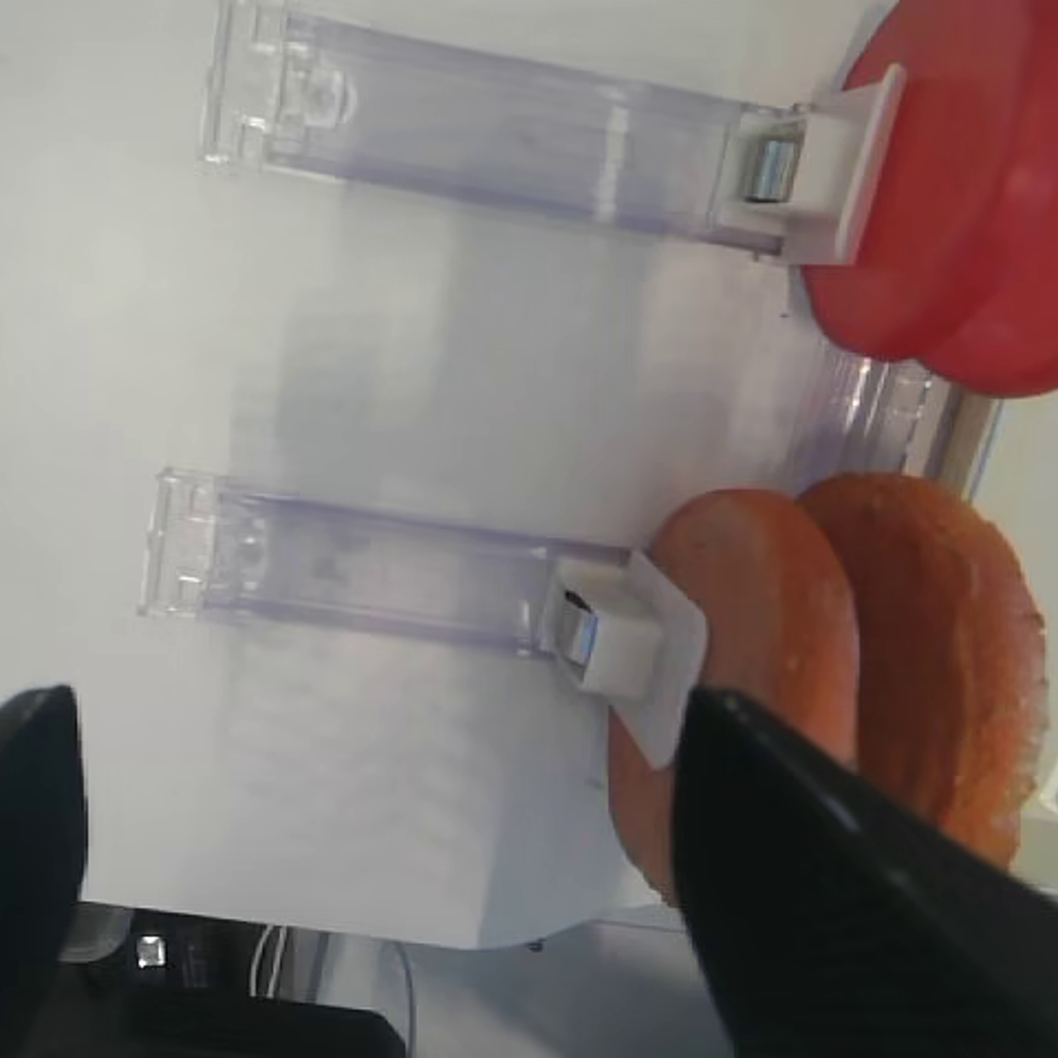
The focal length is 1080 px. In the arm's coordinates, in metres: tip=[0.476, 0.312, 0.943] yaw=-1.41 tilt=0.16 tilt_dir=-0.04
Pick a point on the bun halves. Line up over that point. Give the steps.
Bun halves: pixel (834, 664)
Going straight down, the gripper lands at: (349, 451)
Error right in the picture ≈ 0.088 m
Error up in the picture ≈ -0.024 m
Picture right, in the arm's axes = (cos(yaw), sin(yaw)) = (cos(-1.41), sin(-1.41)) = (0.160, -0.987)
Picture up, in the arm's axes = (-sin(yaw), cos(yaw)) = (0.987, 0.160)
Move = error right * picture right + error up * picture up = 0.088 * (0.160, -0.987) + (-0.024) * (0.987, 0.160) = (-0.010, -0.091) m
Goal = tip + move = (0.476, 0.312) + (-0.010, -0.091) = (0.466, 0.221) m
Length of the move = sqrt((-0.010)^2 + (-0.091)^2) = 0.092 m
Already lined up (within 0.02 m)? 0.092 >= 0.02, so no
